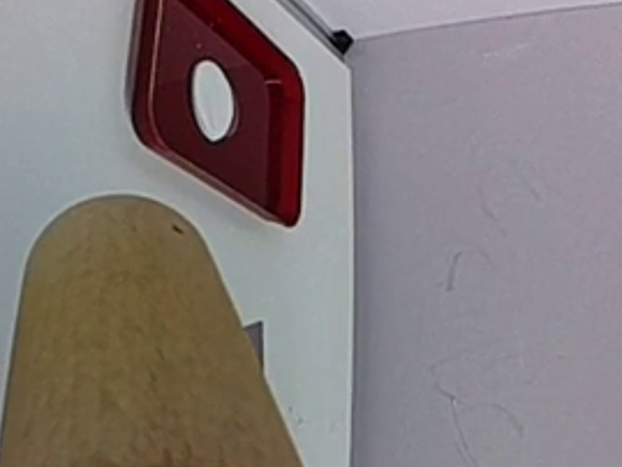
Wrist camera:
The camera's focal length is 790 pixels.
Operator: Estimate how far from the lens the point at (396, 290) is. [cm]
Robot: Somewhere near 91.2 cm.
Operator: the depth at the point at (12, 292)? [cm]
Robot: It's about 42.1 cm away.
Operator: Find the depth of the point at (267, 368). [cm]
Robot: About 69.1 cm from the camera.
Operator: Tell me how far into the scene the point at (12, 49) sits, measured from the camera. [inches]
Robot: About 17.2 in from the camera.
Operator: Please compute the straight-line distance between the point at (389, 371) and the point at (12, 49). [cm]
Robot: ~59.2 cm
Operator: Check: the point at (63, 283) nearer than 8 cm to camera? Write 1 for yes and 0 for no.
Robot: 0
